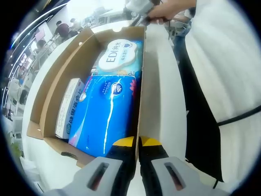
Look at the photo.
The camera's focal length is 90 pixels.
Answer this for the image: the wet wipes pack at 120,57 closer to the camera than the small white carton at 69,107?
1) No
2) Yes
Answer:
1)
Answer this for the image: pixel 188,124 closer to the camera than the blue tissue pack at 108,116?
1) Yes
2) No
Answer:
2)
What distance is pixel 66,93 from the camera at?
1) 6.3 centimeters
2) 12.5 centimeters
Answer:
2)
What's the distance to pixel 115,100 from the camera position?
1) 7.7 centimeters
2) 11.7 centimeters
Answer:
2)
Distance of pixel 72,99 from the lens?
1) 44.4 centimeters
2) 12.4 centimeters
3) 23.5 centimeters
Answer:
2)
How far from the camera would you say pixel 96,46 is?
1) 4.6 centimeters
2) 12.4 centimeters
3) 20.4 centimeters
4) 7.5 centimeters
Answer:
3)
